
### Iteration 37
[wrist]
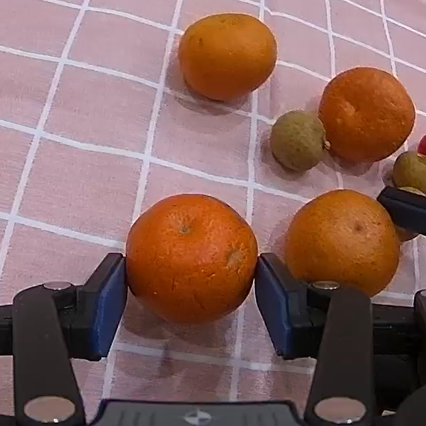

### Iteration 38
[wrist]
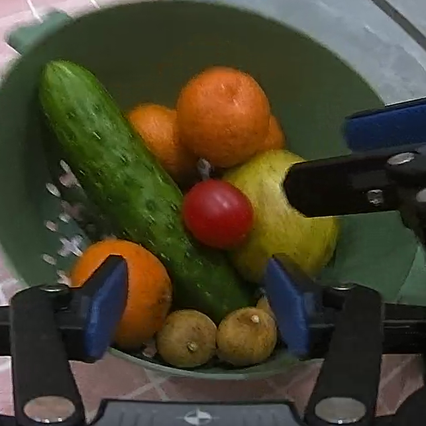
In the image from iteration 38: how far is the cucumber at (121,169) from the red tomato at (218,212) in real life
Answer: 47 millimetres
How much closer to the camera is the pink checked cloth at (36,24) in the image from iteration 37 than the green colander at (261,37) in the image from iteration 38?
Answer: 45 millimetres
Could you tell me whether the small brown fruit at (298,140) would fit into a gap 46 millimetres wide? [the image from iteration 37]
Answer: yes
